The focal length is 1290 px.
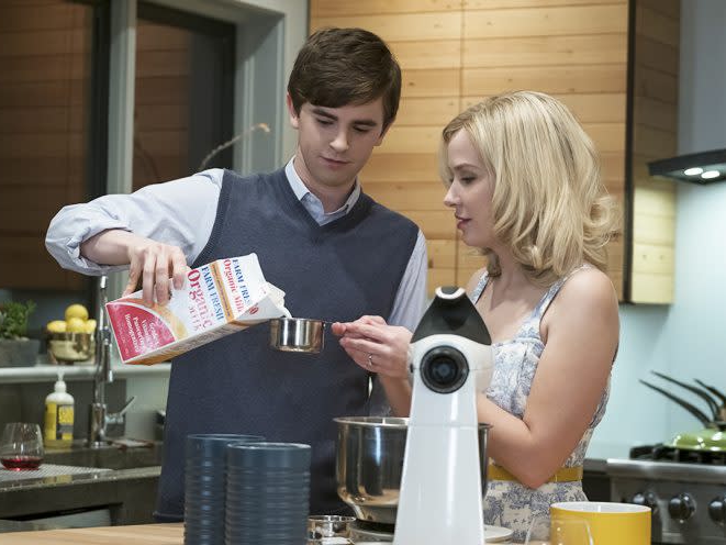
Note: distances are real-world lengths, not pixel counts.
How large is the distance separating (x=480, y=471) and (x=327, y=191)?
2.63 ft

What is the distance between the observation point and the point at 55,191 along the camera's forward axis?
4.15 m

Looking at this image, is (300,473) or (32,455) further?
(32,455)

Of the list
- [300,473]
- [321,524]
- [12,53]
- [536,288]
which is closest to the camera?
[300,473]

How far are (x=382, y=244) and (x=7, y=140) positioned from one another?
6.96 ft

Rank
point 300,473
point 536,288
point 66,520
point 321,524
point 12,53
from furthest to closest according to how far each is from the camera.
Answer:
point 12,53, point 66,520, point 536,288, point 321,524, point 300,473

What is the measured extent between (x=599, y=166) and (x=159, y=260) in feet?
2.47

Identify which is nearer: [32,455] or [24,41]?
[32,455]

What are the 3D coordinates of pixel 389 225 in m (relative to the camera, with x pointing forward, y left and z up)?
(2.32, -0.05, 0.08)

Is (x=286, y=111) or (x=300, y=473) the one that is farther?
(x=286, y=111)

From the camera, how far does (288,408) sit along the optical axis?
2140 millimetres

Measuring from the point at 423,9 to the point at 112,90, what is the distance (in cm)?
106

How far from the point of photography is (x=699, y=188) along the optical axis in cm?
434

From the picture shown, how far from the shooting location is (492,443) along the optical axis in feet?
6.19

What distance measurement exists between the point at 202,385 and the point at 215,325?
0.49 meters

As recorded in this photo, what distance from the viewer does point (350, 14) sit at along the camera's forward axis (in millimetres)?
4402

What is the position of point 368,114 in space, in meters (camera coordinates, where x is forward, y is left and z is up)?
(2.16, -0.01, 0.26)

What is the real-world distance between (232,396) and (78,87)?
7.68 feet

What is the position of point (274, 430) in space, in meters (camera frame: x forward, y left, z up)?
(2.13, 0.15, -0.26)

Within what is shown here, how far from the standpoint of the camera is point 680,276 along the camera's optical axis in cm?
437

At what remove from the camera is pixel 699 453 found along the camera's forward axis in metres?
3.67

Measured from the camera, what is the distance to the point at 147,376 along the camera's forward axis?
4115 millimetres

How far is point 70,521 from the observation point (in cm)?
307
